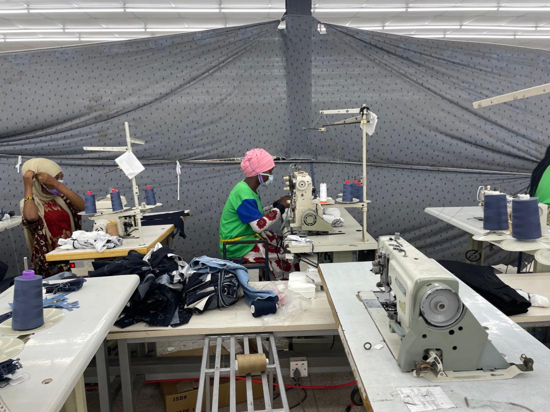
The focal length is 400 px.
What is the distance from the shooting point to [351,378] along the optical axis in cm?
275

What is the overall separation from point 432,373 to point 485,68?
442 centimetres

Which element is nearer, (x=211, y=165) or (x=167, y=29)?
(x=211, y=165)

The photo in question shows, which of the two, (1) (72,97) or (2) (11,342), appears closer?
(2) (11,342)

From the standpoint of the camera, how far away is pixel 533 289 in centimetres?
209

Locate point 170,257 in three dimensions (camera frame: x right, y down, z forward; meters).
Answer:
(-0.59, 0.29, 2.24)

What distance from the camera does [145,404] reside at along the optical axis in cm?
249

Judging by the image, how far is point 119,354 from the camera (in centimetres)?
196

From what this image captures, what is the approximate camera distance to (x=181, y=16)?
724 centimetres

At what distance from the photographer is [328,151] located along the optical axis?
462cm

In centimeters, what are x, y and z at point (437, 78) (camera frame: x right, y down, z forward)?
(188, -148, 460)

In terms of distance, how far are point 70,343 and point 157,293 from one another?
671mm

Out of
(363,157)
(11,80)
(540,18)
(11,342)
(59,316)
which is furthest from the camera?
(540,18)

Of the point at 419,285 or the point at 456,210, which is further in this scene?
the point at 456,210

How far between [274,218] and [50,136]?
2.81m

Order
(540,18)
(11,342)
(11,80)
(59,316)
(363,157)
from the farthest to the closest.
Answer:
1. (540,18)
2. (11,80)
3. (363,157)
4. (59,316)
5. (11,342)

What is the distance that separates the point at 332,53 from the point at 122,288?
3.65 metres

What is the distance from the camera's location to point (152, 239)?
334cm

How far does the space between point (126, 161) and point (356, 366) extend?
2.18 metres

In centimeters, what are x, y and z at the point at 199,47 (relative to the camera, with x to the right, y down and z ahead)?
(-85, -179, 446)

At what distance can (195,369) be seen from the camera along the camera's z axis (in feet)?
7.61

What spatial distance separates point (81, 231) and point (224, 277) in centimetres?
173

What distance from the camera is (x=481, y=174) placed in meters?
4.76
